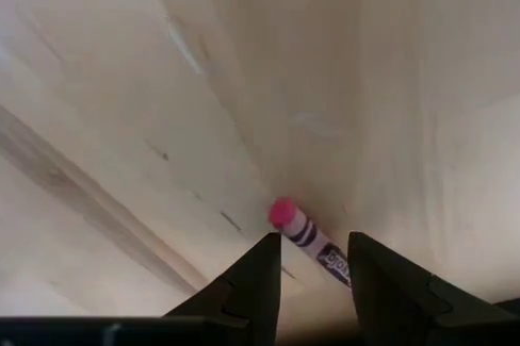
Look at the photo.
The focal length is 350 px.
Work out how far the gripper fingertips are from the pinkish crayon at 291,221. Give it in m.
0.013 metres.
